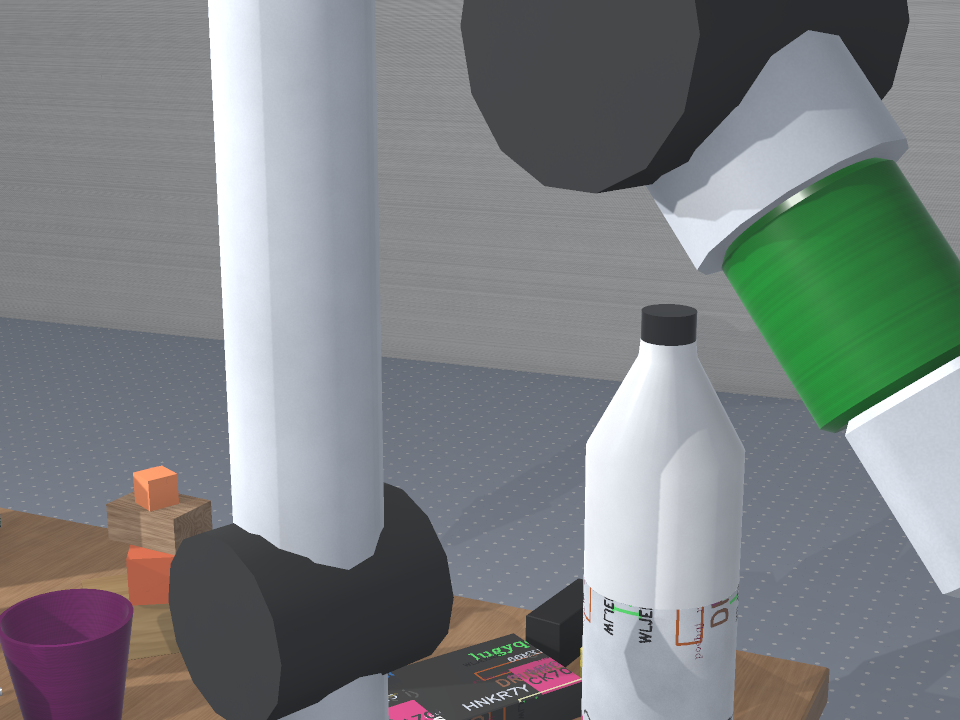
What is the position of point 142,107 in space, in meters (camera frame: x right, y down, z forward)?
(-1.036, -0.775, 4.501)

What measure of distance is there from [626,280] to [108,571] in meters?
2.960

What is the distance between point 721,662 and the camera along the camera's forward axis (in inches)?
32.18

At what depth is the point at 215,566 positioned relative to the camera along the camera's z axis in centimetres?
68.1

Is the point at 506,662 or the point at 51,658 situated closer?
the point at 51,658

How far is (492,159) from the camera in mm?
4124

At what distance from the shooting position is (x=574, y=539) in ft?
10.003

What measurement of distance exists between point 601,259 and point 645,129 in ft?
12.096

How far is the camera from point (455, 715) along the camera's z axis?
939 millimetres

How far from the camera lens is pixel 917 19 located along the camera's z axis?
3.619 metres

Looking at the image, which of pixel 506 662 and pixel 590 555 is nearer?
pixel 590 555

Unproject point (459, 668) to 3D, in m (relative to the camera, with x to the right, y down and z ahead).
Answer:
(-0.014, 0.210, 1.000)

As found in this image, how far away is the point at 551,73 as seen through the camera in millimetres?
435

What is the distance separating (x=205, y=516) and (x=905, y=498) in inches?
29.54

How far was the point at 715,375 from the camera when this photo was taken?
4045 millimetres

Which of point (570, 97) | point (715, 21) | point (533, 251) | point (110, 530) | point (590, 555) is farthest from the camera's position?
point (533, 251)

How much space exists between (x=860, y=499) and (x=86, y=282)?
2648 millimetres
